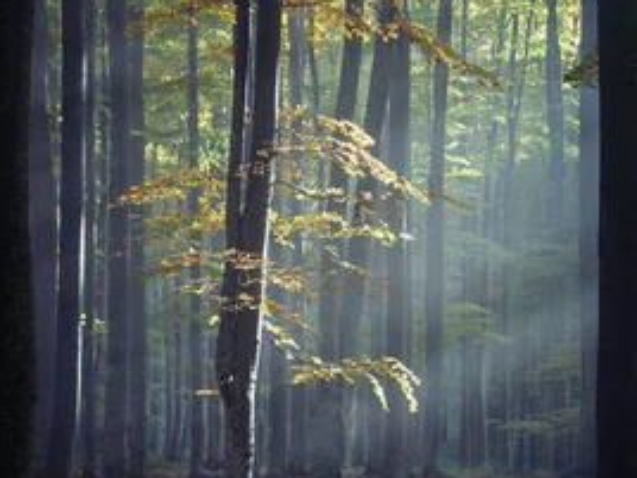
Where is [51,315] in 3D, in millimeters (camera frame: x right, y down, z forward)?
(-4570, 1314, 19400)

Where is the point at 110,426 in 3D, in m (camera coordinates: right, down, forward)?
(-4.30, 3.91, 23.29)

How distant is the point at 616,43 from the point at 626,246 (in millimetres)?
2035

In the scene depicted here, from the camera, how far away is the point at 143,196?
13.2 meters

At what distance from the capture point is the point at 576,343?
106ft

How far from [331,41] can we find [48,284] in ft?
61.5

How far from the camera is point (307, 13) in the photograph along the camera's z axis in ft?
45.9

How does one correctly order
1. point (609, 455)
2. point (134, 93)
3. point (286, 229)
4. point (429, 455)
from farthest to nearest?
1. point (429, 455)
2. point (134, 93)
3. point (286, 229)
4. point (609, 455)

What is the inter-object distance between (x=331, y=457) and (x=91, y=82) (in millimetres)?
14065

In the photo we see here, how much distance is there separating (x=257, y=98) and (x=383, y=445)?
11674 millimetres

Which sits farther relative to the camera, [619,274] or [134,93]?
[134,93]

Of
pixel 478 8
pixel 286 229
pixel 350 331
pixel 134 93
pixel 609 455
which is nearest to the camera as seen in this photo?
pixel 609 455

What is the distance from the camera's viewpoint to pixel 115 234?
21.7 metres

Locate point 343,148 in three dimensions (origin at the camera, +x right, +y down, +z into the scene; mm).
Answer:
(303, -1065, 13165)

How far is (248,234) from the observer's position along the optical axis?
12.0 meters

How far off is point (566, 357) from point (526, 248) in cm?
376

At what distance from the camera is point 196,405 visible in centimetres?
2814

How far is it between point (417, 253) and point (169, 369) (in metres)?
10.1

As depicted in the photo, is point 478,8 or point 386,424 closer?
point 386,424

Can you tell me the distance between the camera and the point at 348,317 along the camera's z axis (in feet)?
67.4

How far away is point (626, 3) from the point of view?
11052 millimetres

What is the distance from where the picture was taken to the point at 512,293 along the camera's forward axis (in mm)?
33557

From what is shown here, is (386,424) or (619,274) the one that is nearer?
(619,274)
